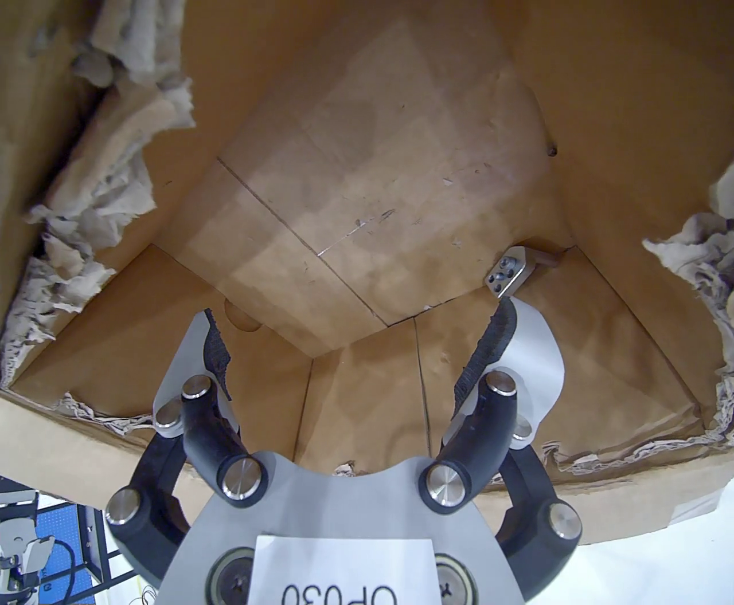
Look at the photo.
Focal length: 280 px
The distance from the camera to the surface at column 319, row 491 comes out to 60mm.
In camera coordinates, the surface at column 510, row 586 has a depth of 49mm.
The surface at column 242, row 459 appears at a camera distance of 63mm.
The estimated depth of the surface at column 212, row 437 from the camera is 71mm.
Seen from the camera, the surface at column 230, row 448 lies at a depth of 68mm.
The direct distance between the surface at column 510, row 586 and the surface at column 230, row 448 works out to 68mm.
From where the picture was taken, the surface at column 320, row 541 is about 54mm away.
